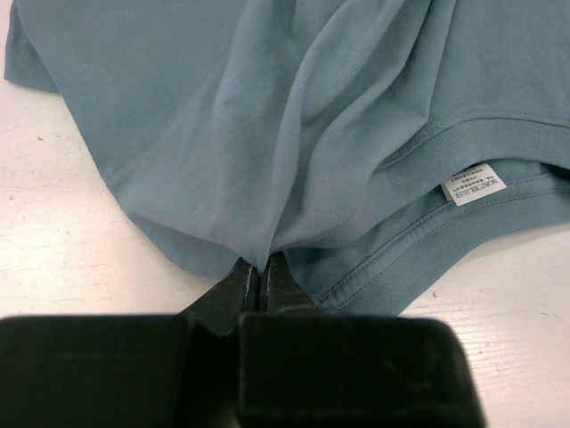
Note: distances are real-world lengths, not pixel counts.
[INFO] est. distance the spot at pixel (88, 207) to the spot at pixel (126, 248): 3.8 cm.
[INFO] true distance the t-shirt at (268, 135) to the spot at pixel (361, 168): 4.5 cm.
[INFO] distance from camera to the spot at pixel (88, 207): 22.4 cm.
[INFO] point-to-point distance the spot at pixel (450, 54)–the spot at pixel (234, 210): 14.5 cm.
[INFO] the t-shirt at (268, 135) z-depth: 16.3 cm.
